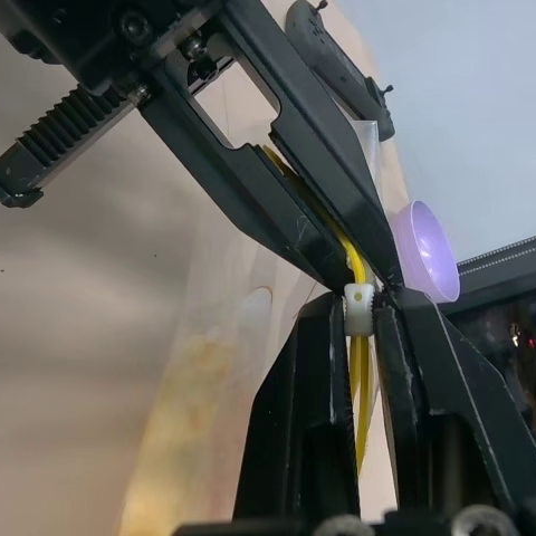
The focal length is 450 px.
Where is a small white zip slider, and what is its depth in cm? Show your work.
Position in the image: (357, 309)
Opposite edges: (359, 284), (359, 335)
Size in pixels = 335 - 284 = 51 px
Actual size ≈ 1.0 cm
Depth = focal length * actual size / size in pixels = 450 * 1.0 / 51 = 8.8 cm
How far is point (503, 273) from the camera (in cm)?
66.5
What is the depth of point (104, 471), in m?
0.18
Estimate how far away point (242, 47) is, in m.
0.10
